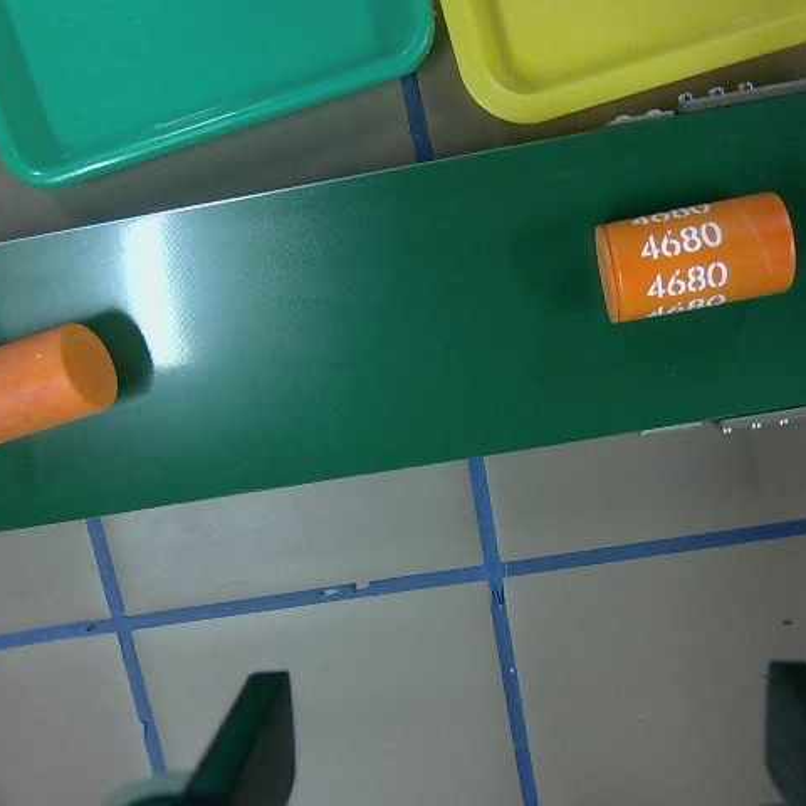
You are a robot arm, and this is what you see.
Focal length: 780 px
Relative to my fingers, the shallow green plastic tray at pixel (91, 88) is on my left.
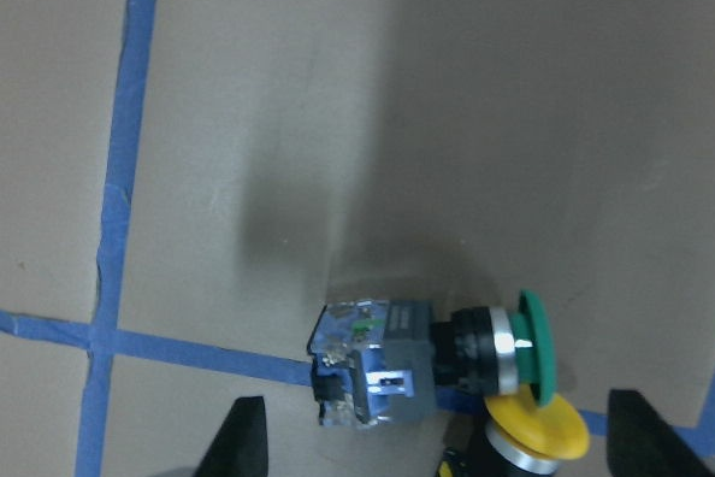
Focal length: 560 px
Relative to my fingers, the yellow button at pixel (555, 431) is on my right.
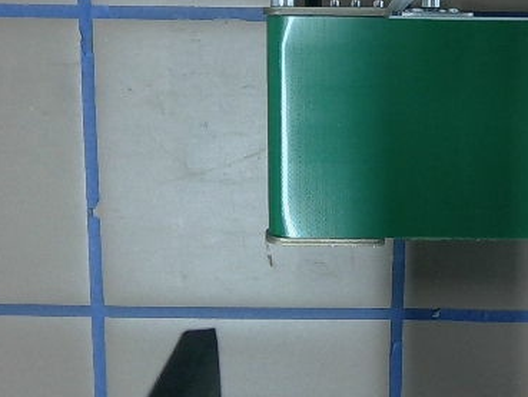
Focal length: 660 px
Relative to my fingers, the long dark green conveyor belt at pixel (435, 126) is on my right.
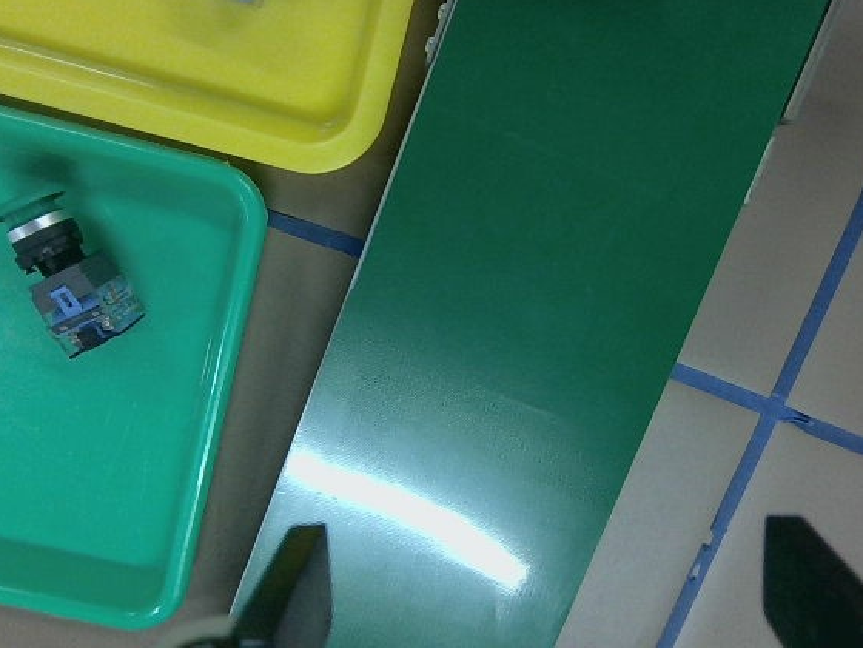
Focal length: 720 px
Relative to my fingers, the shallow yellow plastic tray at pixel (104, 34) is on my left.
